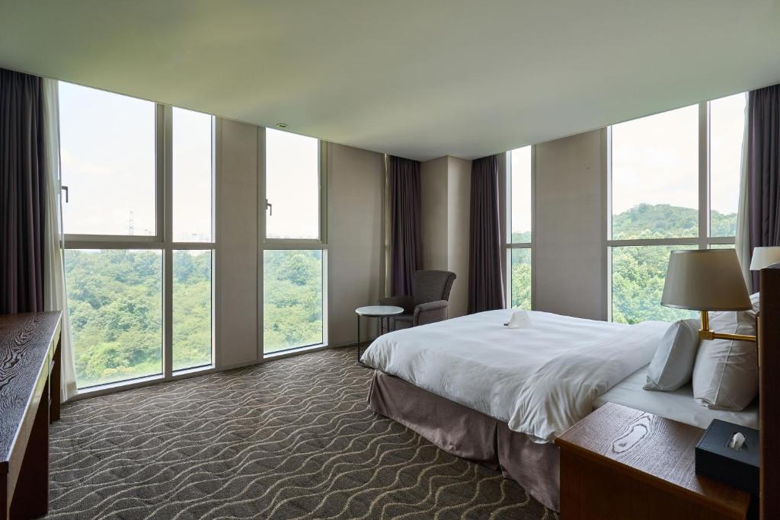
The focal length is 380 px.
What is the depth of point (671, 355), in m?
1.72
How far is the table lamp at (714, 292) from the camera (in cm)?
114.2
